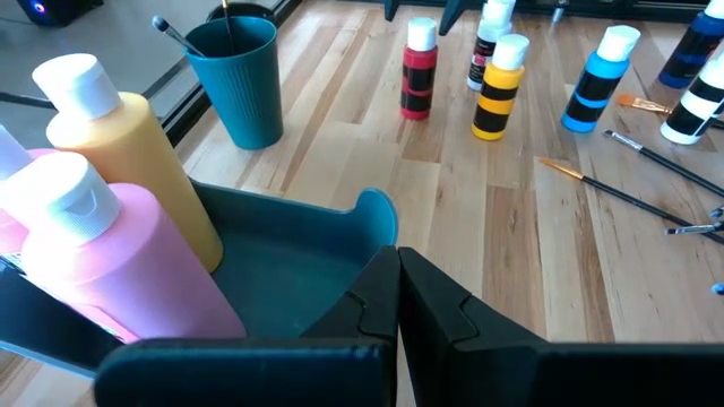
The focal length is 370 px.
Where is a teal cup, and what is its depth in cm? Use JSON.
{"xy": [238, 77], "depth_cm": 30.6}
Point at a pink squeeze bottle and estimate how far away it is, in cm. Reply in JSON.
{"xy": [109, 258], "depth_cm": 13.2}
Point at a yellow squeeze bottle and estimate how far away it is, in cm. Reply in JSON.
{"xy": [503, 69], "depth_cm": 32.2}
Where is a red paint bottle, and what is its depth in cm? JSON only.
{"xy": [421, 50], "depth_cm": 34.8}
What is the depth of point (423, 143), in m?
0.379
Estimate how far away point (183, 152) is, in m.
0.379
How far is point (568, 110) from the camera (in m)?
0.380
